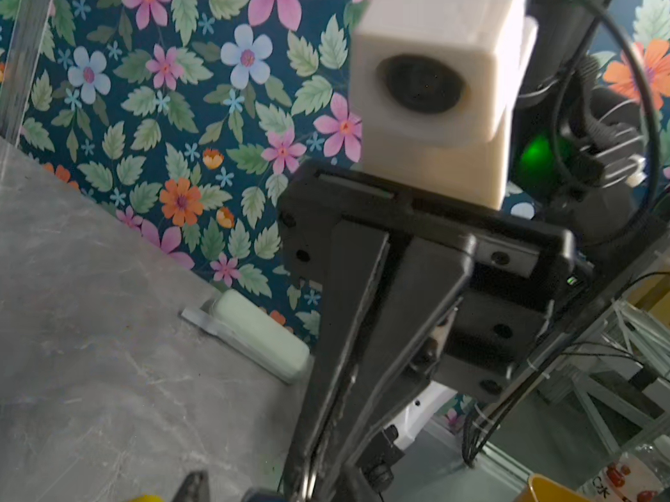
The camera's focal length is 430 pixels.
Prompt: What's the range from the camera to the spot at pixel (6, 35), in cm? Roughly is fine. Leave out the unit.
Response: 67

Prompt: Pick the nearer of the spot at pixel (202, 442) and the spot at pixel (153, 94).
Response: spot at pixel (202, 442)

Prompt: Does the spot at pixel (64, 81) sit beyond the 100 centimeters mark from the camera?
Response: No

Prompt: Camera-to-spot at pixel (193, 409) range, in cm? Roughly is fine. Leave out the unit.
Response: 52

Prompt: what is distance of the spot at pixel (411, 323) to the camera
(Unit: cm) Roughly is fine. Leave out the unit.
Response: 13

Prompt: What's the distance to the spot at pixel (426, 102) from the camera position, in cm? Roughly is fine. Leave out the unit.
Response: 10

